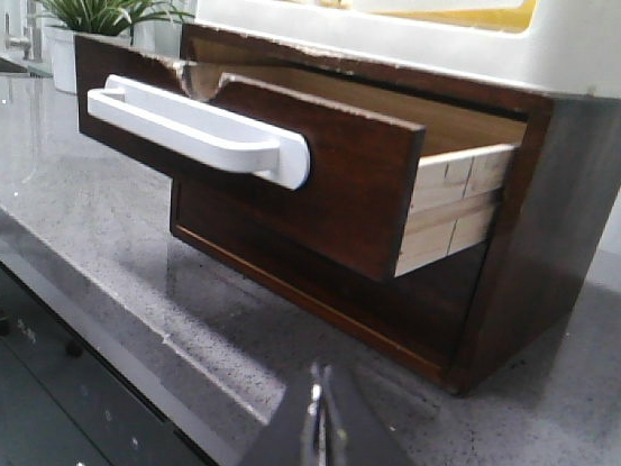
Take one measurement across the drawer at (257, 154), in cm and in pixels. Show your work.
Real size: about 27.2 cm
Endpoints: (91, 115), (493, 211)
Size in pixels = sqrt((493 - 91)^2 + (211 - 115)^2) = 413 px
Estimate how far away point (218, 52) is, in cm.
49.0
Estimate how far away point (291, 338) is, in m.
0.432
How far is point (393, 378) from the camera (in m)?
0.398
